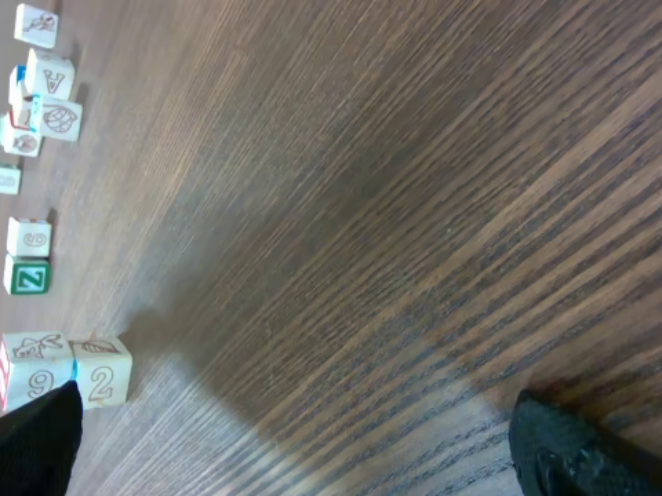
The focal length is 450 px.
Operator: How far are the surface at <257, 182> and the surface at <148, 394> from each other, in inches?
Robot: Somewhere around 5.4 in.
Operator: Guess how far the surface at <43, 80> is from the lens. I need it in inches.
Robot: The camera is 13.6 in from the surface at <43, 80>.
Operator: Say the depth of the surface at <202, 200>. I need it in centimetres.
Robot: The depth is 20.0 cm.
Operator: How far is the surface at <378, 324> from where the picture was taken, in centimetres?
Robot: It's about 12.9 cm away.
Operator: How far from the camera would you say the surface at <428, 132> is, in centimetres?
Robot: The surface at <428, 132> sits about 12.0 cm away.
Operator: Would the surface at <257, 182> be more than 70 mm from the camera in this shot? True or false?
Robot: true
